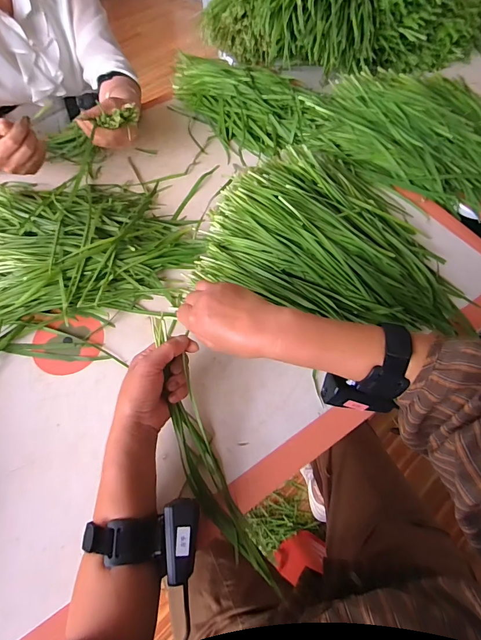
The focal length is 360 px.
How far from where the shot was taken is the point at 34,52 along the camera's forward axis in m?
0.729

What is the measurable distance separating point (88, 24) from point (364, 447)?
38.44 inches

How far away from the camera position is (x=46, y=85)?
2.496ft

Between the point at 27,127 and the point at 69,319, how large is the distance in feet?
0.981

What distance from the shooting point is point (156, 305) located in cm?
52.6

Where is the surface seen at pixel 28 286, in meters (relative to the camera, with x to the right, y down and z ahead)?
(-0.300, -0.047, 0.514)

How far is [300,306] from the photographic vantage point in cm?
49.9

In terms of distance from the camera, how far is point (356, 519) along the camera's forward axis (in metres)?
0.555

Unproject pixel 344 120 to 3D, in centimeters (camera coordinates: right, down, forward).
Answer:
(18.8, -36.1, 65.6)

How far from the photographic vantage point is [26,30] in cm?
70.9

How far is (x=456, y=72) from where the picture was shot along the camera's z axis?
2.712ft

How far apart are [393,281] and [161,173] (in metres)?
0.452

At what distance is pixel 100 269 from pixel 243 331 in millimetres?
289

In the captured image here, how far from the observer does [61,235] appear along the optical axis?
548 millimetres

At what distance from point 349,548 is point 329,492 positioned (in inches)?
3.77

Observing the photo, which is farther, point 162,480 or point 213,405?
point 213,405

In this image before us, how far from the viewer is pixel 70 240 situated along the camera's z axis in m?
0.547

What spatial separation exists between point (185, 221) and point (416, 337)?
1.368 feet

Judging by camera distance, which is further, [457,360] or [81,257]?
[81,257]

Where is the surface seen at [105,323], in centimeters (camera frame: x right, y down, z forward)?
(-18.9, 0.4, 51.1)

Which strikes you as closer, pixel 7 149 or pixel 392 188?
pixel 7 149

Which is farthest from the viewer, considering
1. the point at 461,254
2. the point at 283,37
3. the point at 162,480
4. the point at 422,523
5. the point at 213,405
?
the point at 283,37

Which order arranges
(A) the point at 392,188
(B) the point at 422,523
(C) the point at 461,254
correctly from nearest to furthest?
(B) the point at 422,523
(C) the point at 461,254
(A) the point at 392,188
